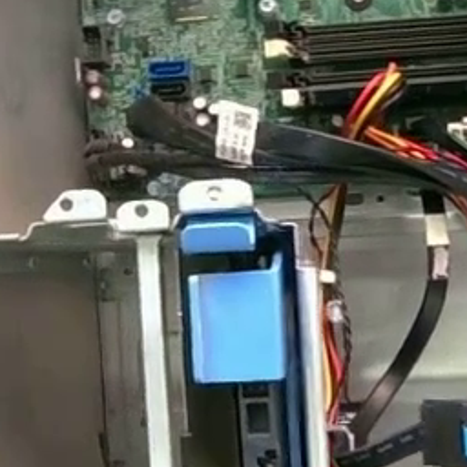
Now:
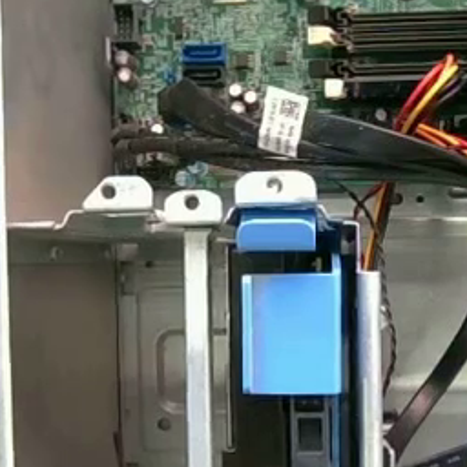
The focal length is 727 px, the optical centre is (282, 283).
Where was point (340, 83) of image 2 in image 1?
[296, 92]
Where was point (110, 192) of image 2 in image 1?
[67, 205]
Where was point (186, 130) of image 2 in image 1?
[155, 143]
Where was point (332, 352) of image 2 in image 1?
[274, 343]
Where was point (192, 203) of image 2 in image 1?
[141, 211]
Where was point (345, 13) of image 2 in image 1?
[300, 26]
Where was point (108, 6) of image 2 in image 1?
[77, 28]
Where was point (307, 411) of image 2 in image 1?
[254, 396]
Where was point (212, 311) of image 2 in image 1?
[166, 310]
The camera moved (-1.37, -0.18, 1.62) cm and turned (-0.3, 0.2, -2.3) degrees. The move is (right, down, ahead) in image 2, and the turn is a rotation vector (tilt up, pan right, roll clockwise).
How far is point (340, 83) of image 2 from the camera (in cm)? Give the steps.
In image 1: (296, 92)
Lens distortion: small
With the camera's turn undone = (296, 92) rotated by (0.3, -0.2, 2.3) degrees = (301, 89)
Parallax in x = 301 - 340 = -39 px
Pixels from centre = 301 - 282 = 19 px
Depth = (focal length × move right - pixels from centre × move ahead) / parallax = (727 × (-1.37) - 19 × 1.62) / (-39) = (-995.99 - 30.78) / (-39) = -1026.77 / (-39) = 26.3 cm
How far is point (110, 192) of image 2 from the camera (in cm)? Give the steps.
In image 1: (67, 205)
Lens distortion: small
With the camera's turn undone = (67, 205) rotated by (0.3, -0.2, 2.3) degrees = (67, 192)
Parallax in x = 67 - 110 = -43 px
Pixels from centre = 67 - 282 = -215 px
Depth = (focal length × move right - pixels from centre × move ahead) / parallax = (727 × (-1.37) - (-215) × 1.62) / (-43) = (-995.99 - (-348.3)) / (-43) = -647.69 / (-43) = 15.1 cm
